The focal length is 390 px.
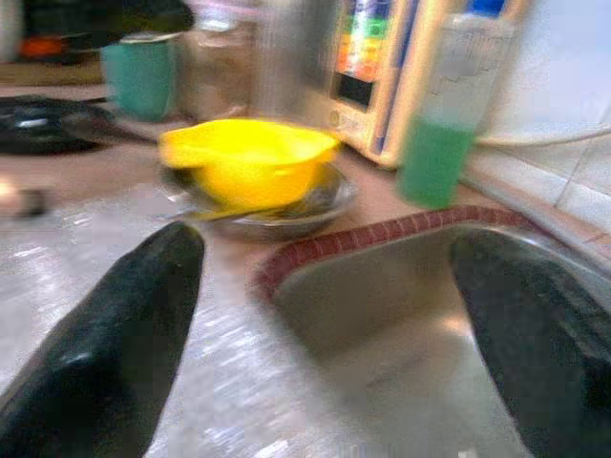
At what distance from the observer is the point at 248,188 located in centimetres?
28.2

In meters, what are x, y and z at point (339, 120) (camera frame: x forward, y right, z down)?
(0.461, 0.040, -0.125)

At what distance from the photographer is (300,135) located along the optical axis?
34.4 centimetres

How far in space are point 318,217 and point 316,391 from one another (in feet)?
0.46

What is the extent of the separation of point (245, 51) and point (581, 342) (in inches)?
17.98

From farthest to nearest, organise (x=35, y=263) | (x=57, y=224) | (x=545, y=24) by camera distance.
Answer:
1. (x=545, y=24)
2. (x=57, y=224)
3. (x=35, y=263)

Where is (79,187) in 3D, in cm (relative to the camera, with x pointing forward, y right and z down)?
(31.9, -19.0, -3.1)

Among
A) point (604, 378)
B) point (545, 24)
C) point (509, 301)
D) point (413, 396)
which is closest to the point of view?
point (604, 378)

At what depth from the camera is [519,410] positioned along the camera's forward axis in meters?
0.07

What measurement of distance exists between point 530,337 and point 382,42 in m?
0.38

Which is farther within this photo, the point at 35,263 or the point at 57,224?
the point at 57,224

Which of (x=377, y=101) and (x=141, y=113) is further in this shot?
(x=141, y=113)

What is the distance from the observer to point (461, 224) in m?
0.39

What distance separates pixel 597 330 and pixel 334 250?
25.0cm

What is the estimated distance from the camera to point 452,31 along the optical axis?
0.32m

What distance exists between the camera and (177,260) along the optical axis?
80 mm

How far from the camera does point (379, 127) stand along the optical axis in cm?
40.8

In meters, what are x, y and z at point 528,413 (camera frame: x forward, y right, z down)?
(0.070, 0.041, 0.035)

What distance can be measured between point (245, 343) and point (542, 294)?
13.6cm

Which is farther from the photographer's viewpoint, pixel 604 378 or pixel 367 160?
pixel 367 160

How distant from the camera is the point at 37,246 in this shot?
21.9 centimetres

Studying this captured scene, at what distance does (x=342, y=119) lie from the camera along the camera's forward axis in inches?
17.93

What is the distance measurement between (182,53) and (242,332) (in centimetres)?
40.9
